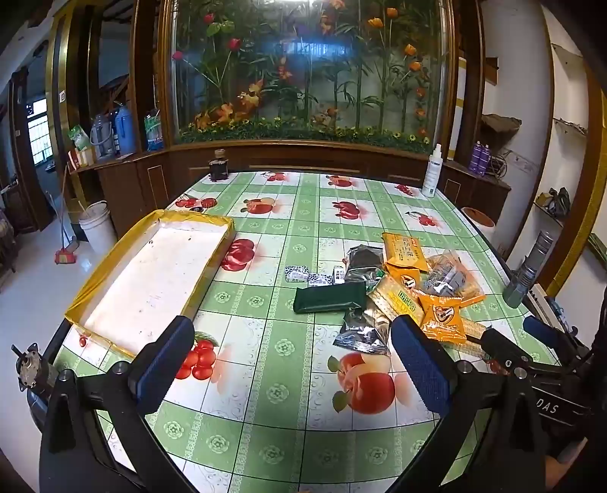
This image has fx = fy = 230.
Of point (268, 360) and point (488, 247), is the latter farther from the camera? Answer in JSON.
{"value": true}

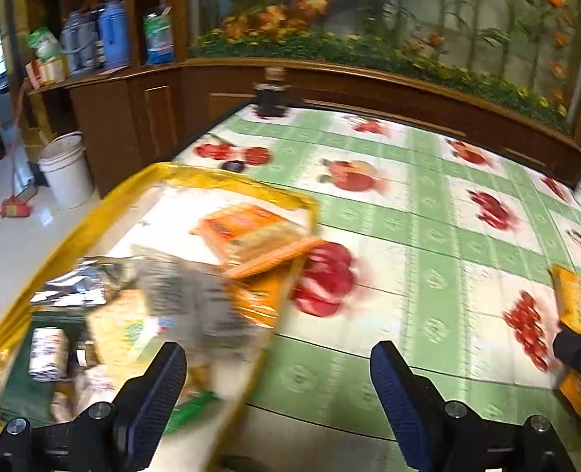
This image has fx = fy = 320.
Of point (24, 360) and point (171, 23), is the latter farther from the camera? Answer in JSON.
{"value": true}

